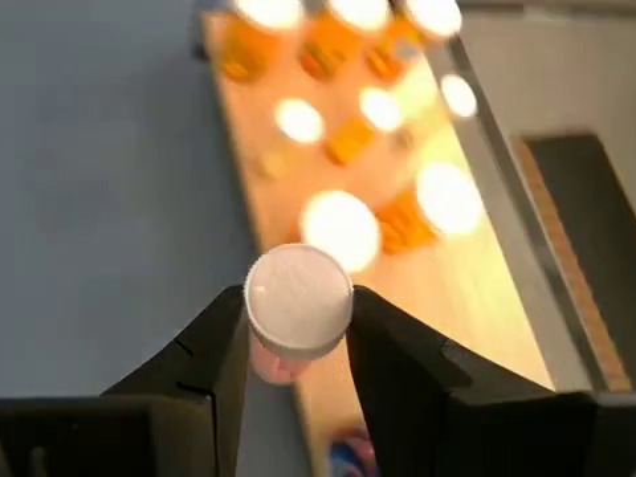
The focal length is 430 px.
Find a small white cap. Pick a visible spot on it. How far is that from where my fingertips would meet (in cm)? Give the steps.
Where the fingertips would meet: at (308, 309), depth ≈ 10.9 cm
Small white cap: at (297, 117), depth ≈ 25.9 cm
Ahead = object depth - fingertip depth = 25.9 - 10.9 = 15.0 cm
Right of the fingertips ≈ 0.8 cm
Down from the fingertips ≈ -9.0 cm
Distance = sqrt(ahead^2 + right^2 + down^2) = sqrt(15.0^2 + 0.8^2 + (-9.0)^2) = 17.5 cm
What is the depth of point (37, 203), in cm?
30.1
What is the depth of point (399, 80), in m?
0.377
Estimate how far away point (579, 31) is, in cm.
206.5
